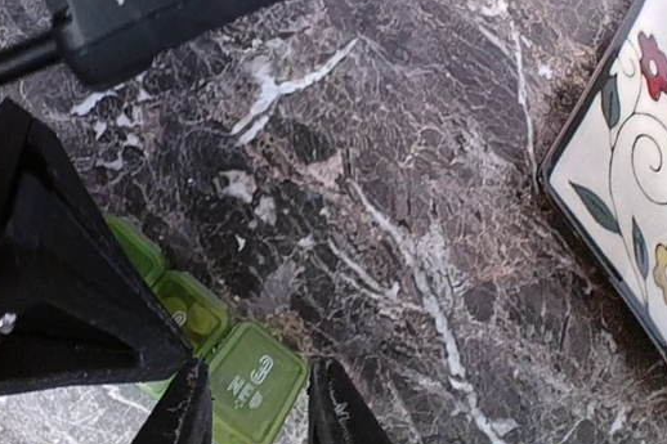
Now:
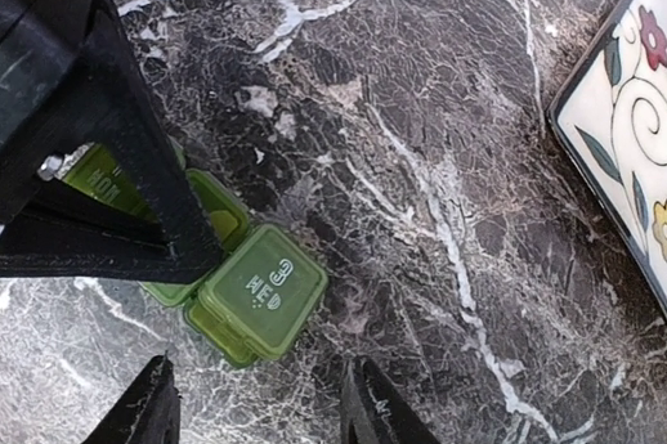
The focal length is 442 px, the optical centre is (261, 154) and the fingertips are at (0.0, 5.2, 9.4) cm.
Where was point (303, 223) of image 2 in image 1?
[287, 307]
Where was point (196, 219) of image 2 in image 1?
[157, 333]
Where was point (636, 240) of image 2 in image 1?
[634, 290]
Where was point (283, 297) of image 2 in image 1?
[265, 395]
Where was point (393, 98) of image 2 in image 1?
[375, 171]
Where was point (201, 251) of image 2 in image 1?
[169, 356]
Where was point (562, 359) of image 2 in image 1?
[557, 413]
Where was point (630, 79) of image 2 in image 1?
[630, 116]
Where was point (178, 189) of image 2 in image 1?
[133, 317]
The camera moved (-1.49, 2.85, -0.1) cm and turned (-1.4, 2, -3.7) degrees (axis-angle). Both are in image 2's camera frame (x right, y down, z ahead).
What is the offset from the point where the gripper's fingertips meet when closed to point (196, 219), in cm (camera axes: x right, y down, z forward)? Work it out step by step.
In image 1: (157, 333)
Lens distortion: too large to triangulate
Estimated depth ≈ 10.9 cm
Right of the camera = (x − centre x) × depth ÷ focal length = (196 − 261) × 10.9 ÷ 442 = -1.6 cm
Down from the camera = (y − centre y) × depth ÷ focal length = (219 − 154) × 10.9 ÷ 442 = 1.6 cm
From the fingertips = (right, down, depth) − fingertips = (-1.6, 1.6, 10.9) − (0.0, 5.2, 9.4) = (-1.6, -3.6, 1.5) cm
Between the fingers? no
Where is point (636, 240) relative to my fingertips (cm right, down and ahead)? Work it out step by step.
In image 1: (634, 290)
Lens distortion: too large to triangulate
Estimated depth ≈ 14.9 cm
Right of the camera ≈ 17.2 cm
Down from the camera ≈ 3.9 cm
From the fingertips = (right, down, depth) − fingertips = (17.2, 3.9, 14.9) − (0.0, 5.2, 9.4) = (17.2, -1.3, 5.5) cm
Between the fingers? no
